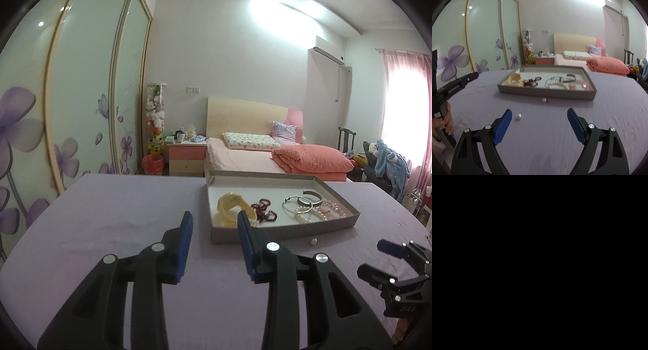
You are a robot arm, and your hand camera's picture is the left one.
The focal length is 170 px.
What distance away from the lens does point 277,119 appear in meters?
2.19

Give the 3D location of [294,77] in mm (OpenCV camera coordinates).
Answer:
(1209, -1514, 2006)

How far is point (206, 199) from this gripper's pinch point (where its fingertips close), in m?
0.22

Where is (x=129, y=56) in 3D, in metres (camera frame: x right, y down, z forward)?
(-0.887, -1.233, 1.216)

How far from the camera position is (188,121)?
2.11 m

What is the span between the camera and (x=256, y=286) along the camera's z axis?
167 millimetres

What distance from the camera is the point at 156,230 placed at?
24.8 centimetres

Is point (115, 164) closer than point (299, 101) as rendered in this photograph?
Yes

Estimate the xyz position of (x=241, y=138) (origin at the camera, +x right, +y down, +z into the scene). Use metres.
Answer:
(0.302, -0.449, 1.928)

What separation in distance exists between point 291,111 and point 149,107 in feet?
6.44

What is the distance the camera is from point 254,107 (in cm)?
208.5

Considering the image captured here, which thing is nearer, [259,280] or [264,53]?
[259,280]

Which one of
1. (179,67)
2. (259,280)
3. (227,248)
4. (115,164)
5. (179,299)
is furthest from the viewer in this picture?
(179,67)

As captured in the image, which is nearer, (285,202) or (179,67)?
(285,202)

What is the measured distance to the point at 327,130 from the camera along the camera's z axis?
2.43 m

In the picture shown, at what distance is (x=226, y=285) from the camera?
0.17 m

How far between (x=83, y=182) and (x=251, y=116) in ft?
7.01

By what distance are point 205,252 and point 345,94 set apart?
360.7cm

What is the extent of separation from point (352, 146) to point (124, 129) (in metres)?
3.31

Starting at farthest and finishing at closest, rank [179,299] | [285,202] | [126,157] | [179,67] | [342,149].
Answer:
1. [342,149]
2. [179,67]
3. [126,157]
4. [285,202]
5. [179,299]

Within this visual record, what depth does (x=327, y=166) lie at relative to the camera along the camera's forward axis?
3.823 ft

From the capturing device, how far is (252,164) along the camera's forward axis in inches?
57.11

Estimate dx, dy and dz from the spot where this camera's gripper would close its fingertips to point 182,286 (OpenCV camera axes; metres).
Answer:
(-0.039, 0.097, 0.031)

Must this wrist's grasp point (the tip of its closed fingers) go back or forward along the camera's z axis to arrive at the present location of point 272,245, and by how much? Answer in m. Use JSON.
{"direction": "back", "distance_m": 0.056}

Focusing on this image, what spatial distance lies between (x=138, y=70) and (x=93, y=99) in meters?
1.05

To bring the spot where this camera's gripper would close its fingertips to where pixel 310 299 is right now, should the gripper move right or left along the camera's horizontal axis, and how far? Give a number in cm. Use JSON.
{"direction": "right", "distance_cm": 4.3}

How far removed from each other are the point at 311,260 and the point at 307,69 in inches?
116.21
